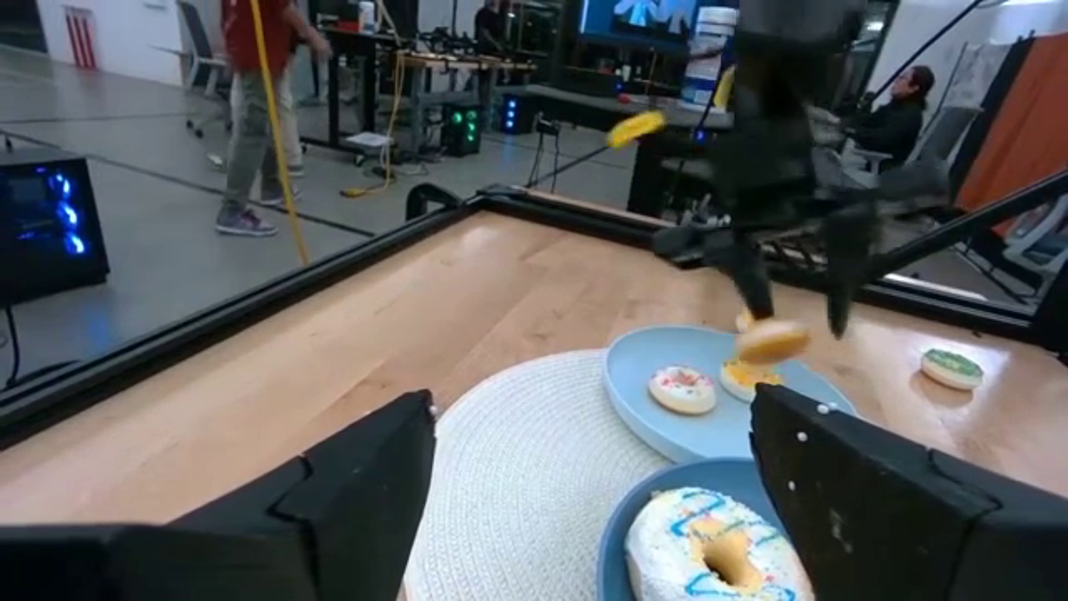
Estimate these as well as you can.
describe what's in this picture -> A gripper's black fingers reach over a table with toy-like donuts on blue plates and a white round mat, while another dark robot arm holds a small donut and people work in the lab behind.
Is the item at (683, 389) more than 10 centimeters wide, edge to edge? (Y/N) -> N.
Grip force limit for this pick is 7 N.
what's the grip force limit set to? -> 7 N
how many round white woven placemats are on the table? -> There is one round white woven placemat.
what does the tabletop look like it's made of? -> Light-coloured wood
